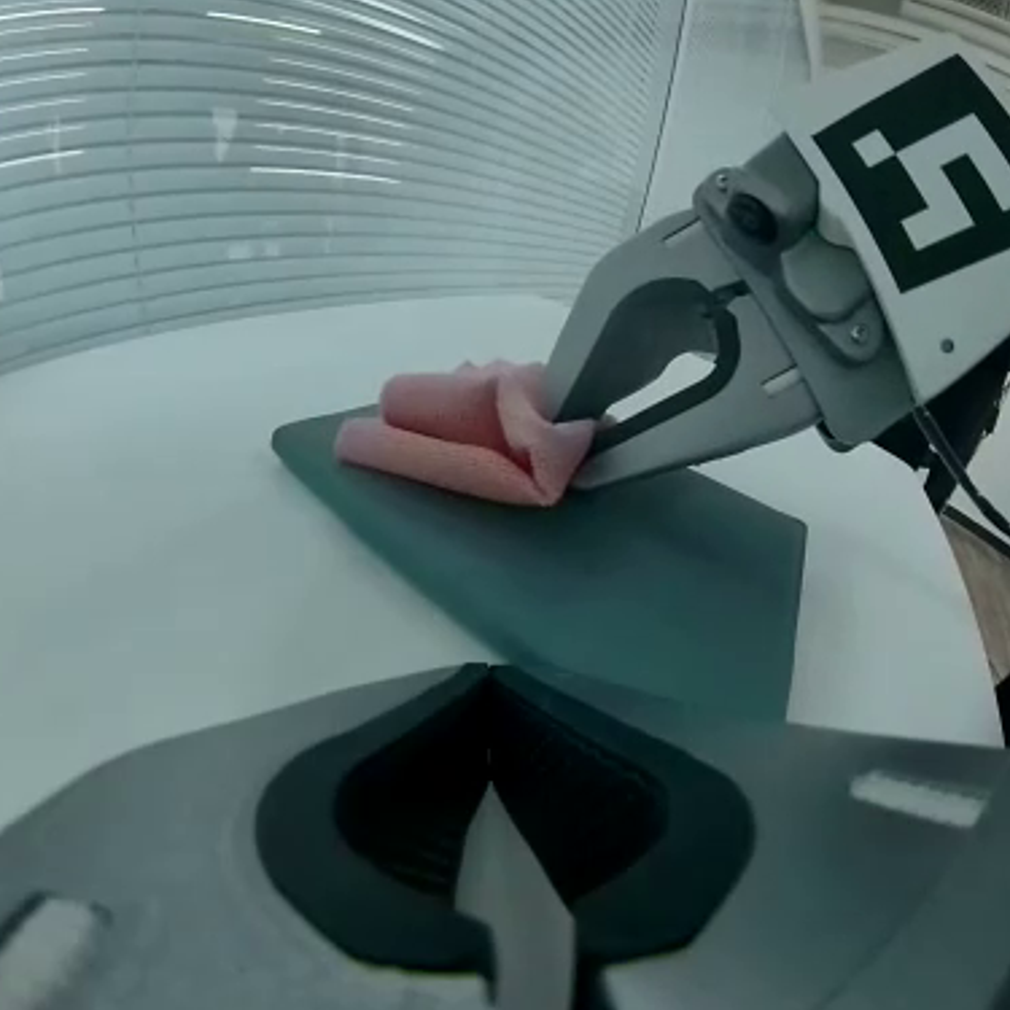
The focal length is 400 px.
Give the depth of the pink cloth relative to the camera. (in millimetres)
Answer:
The distance between the lens and the pink cloth is 148 mm.
Judging by the image, how wide do you think the pink cloth is in millimetres?
Answer:
The physical width of the pink cloth comes out to 46 mm.
How long is the pink cloth please in millimetres?
Answer:
At full length, the pink cloth measures close to 82 mm.
